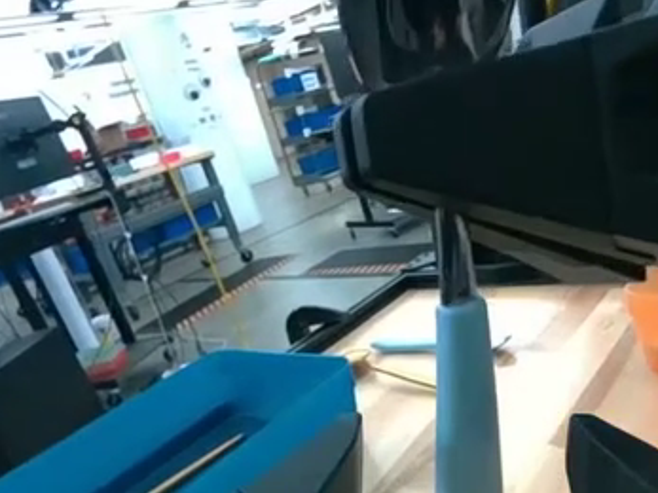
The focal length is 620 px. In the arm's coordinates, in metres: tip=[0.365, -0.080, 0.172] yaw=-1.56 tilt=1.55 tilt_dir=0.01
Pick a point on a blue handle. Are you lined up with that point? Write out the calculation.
Blue handle: pixel (459, 355)
Where the gripper would land if it went straight down: (467, 438)
Offset right in the image ≈ 0.001 m
Offset up in the image ≈ -0.002 m
Image right, in the arm's axes = (cos(yaw), sin(yaw)) = (cos(-1.56), sin(-1.56)) = (0.011, -1.000)
Image up, in the arm's axes = (-sin(yaw), cos(yaw)) = (1.000, 0.011)
Move = offset right · image right + offset up · image up = 0.001 · (0.011, -1.000) + (-0.002) · (1.000, 0.011) = (-0.002, -0.001) m
Target = tip + move = (0.365, -0.080) + (-0.002, -0.001) = (0.363, -0.081) m
Length of the move = √((-0.002)² + (-0.001)²) = 0.002 m
Lined up (within 0.02 m)? 0.002 < 0.02, so yes
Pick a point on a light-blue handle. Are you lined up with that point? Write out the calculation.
Light-blue handle: pixel (471, 482)
Where the gripper would land if it went straight down: (467, 438)
Offset right in the image ≈ -0.001 m
Offset up in the image ≈ -0.003 m
Image right, in the arm's axes = (cos(yaw), sin(yaw)) = (cos(-1.56), sin(-1.56)) = (0.011, -1.000)
Image up, in the arm's axes = (-sin(yaw), cos(yaw)) = (1.000, 0.011)
Move = offset right · image right + offset up · image up = -0.001 · (0.011, -1.000) + (-0.003) · (1.000, 0.011) = (-0.003, 0.001) m
Target = tip + move = (0.365, -0.080) + (-0.003, 0.001) = (0.362, -0.079) m
Length of the move = √((-0.003)² + 0.001²) = 0.003 m
Lined up (within 0.02 m)? 0.003 < 0.02, so yes
